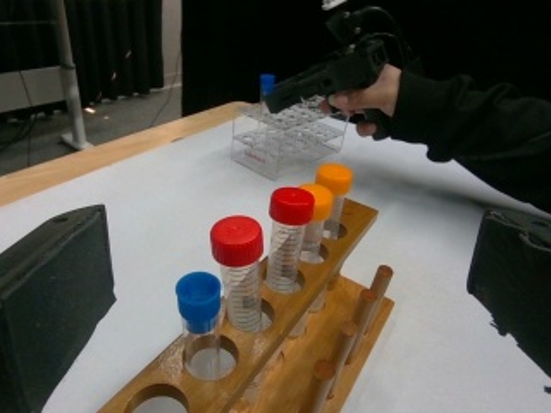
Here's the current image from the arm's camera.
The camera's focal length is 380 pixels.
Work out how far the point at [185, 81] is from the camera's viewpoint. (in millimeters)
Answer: roughly 1632 millimeters
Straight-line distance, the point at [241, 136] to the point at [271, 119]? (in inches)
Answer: roughly 2.5 inches
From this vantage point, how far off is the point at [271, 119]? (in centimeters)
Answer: roughly 44.8 centimeters
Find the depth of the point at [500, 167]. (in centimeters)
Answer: roughly 40.8 centimeters
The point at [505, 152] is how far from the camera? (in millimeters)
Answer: roughly 397 millimeters
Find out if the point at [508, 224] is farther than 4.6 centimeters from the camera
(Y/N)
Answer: Y
